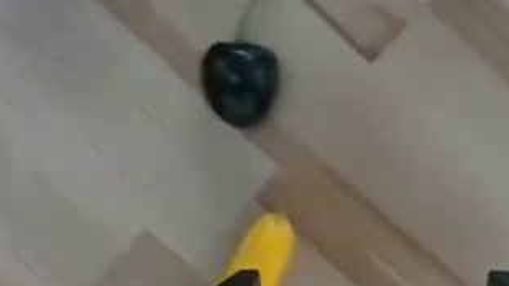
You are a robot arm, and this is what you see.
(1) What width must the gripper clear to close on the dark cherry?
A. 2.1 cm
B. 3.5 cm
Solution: A
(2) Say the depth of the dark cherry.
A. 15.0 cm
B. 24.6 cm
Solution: A
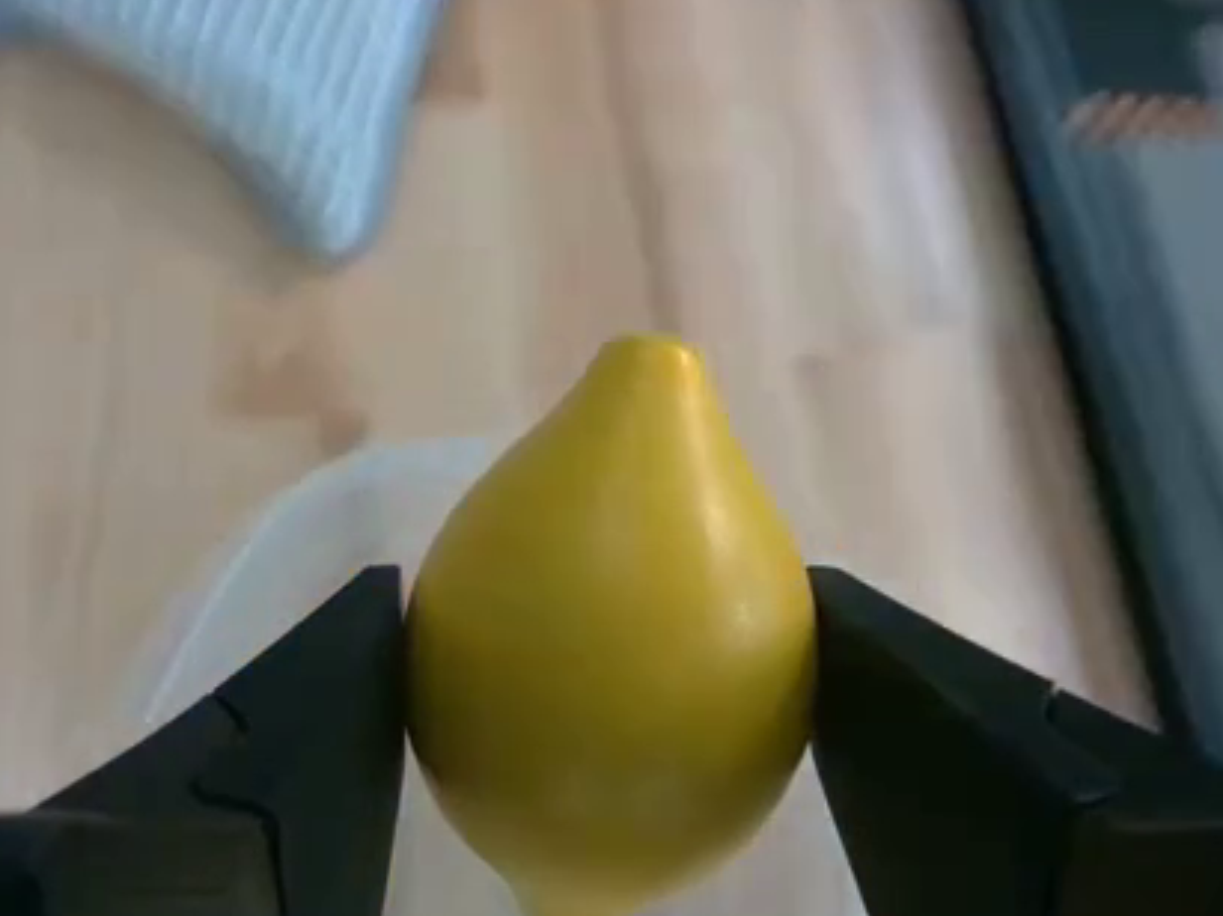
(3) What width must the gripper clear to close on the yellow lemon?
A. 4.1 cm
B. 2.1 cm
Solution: A
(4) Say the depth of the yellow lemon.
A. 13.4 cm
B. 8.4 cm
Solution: B
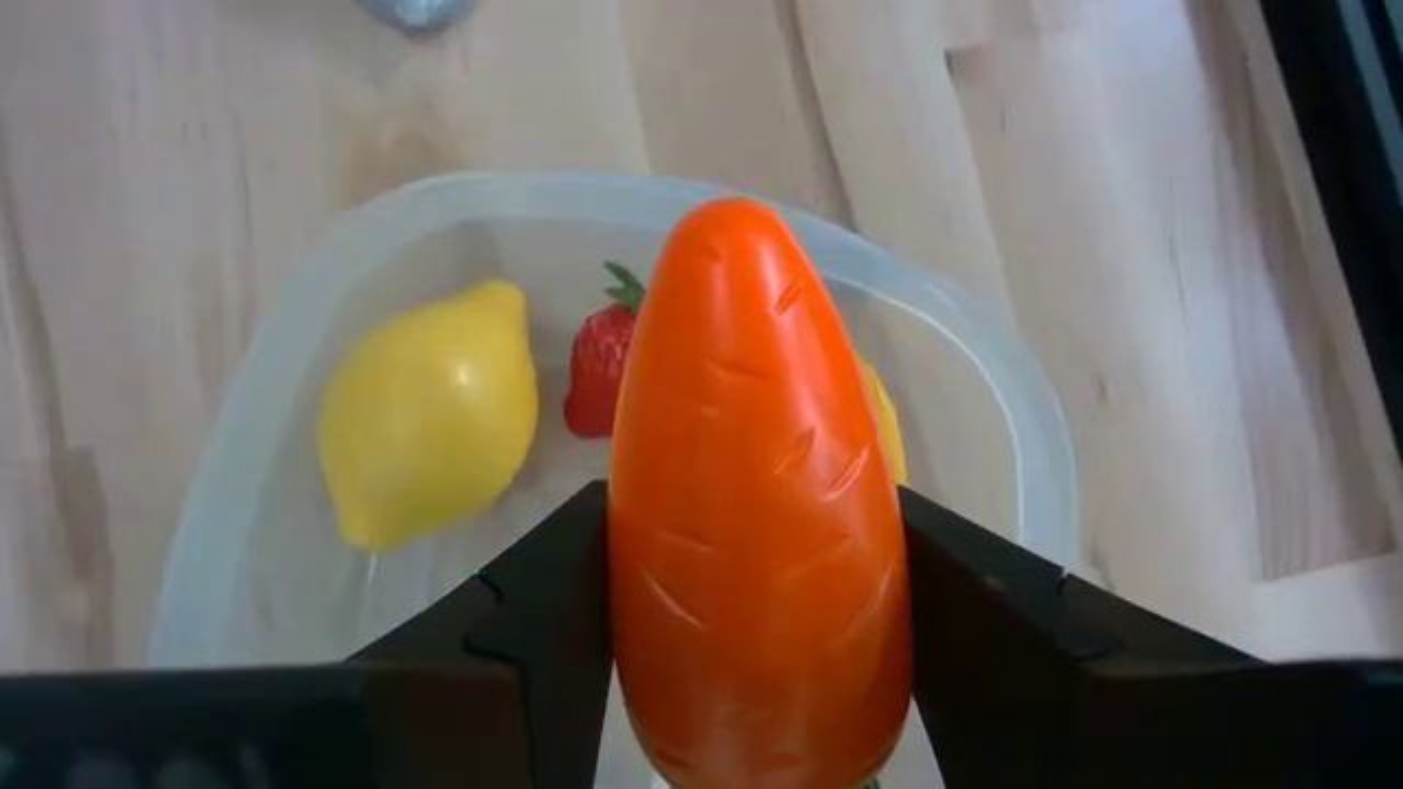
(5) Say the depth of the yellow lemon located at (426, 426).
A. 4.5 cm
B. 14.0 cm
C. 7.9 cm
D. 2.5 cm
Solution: B
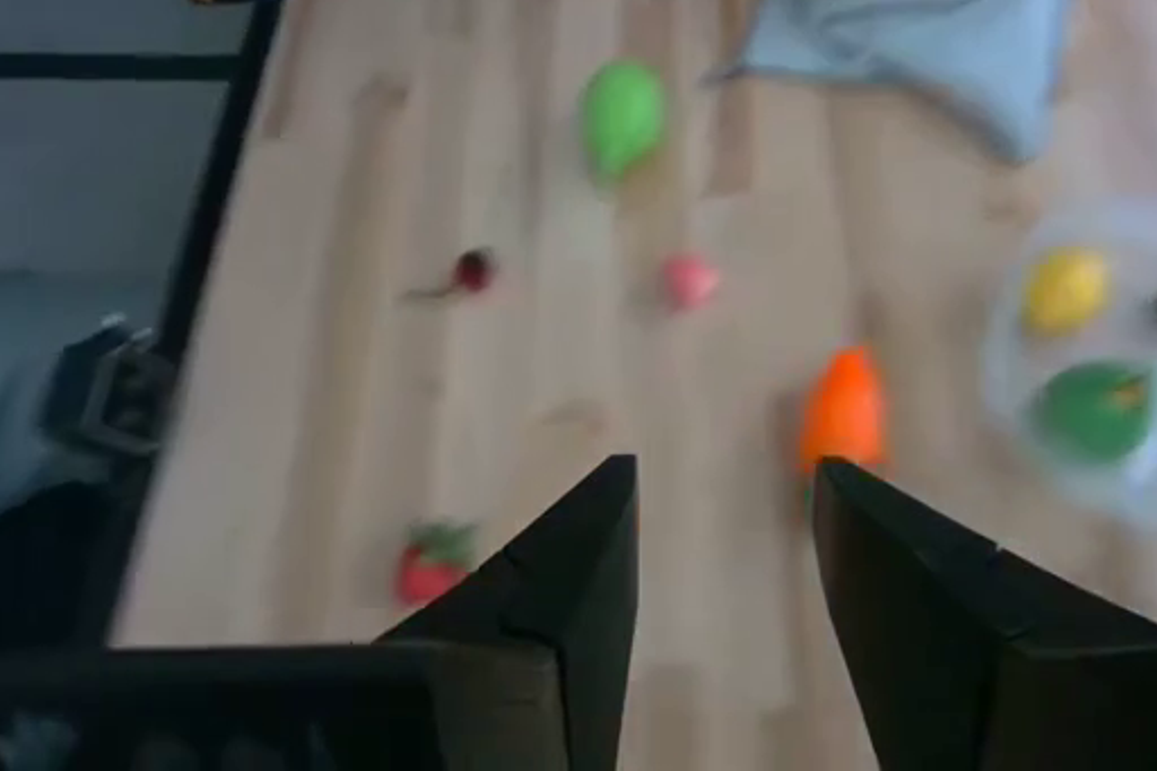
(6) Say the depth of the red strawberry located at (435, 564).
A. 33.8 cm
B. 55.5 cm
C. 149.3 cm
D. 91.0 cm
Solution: A
